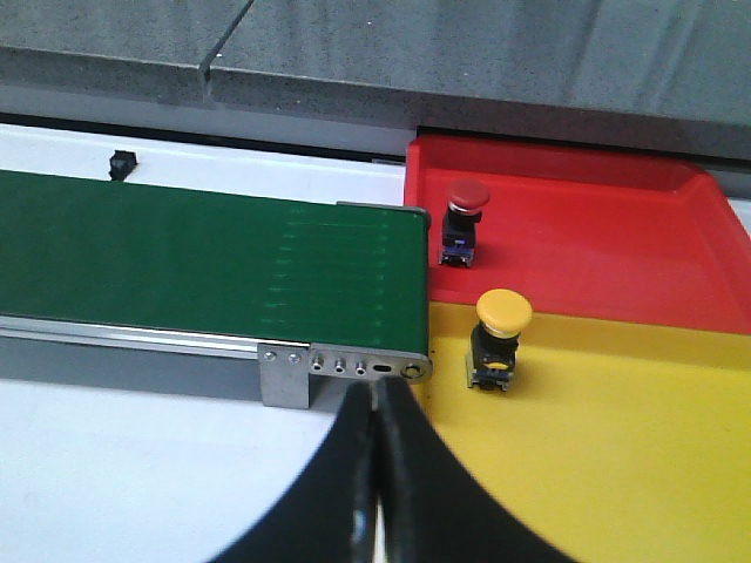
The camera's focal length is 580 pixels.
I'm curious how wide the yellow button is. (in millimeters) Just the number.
35
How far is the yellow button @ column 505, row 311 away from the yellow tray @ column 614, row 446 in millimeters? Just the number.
123
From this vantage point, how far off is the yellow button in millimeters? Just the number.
390
